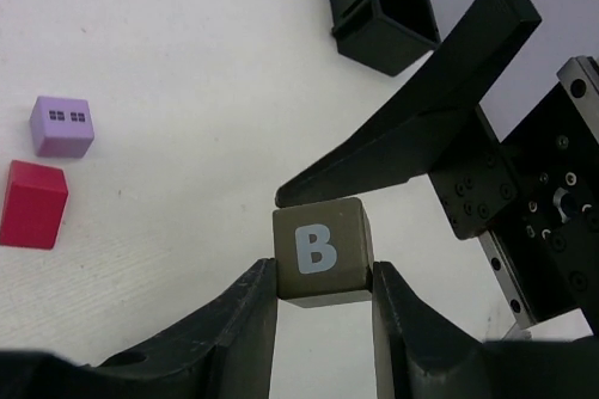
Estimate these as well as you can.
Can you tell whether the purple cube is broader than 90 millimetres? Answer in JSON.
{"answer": false}

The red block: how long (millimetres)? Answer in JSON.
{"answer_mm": 52}

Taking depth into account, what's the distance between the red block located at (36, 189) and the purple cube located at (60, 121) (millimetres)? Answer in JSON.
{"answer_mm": 51}

